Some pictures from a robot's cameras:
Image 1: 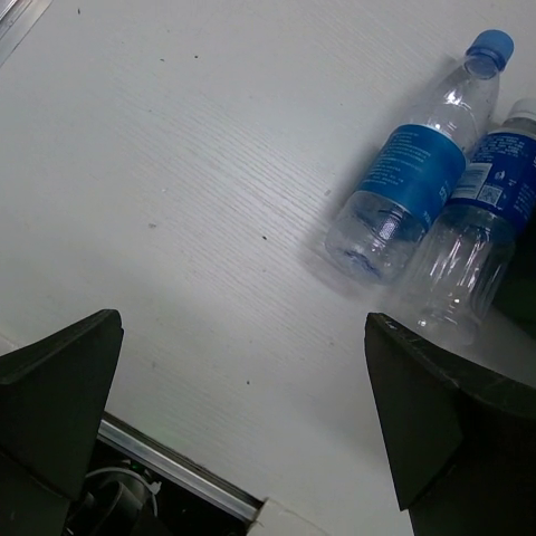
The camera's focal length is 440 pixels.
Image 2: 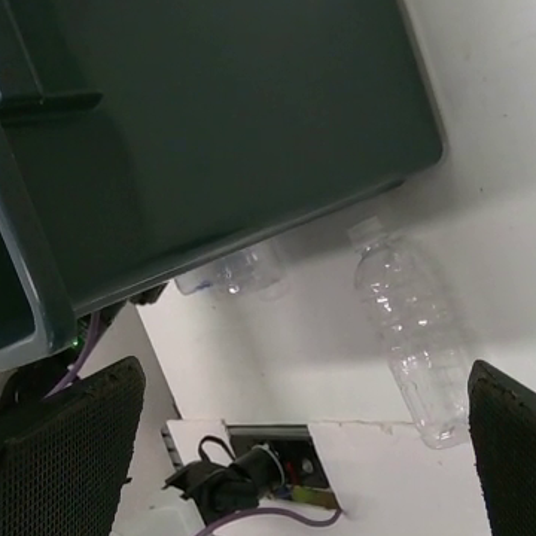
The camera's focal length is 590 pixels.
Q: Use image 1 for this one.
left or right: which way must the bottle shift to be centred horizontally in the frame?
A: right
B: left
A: B
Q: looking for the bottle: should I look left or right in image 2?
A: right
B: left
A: A
